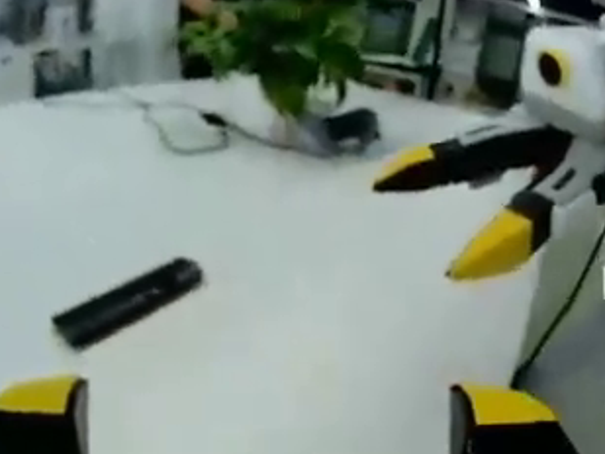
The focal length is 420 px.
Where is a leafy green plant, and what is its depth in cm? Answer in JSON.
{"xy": [294, 36], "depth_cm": 71.6}
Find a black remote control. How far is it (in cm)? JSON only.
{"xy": [89, 323], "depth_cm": 29.4}
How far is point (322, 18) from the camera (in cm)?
73.1
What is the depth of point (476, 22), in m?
3.869
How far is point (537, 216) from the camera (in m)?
0.187
